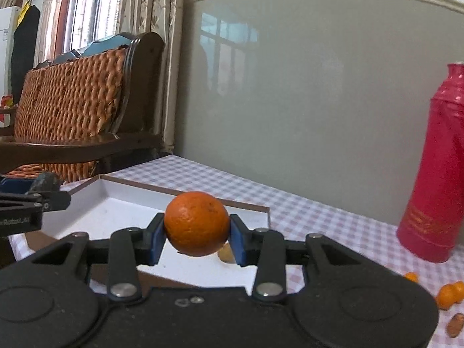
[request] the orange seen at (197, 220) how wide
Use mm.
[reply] I'd estimate 32mm.
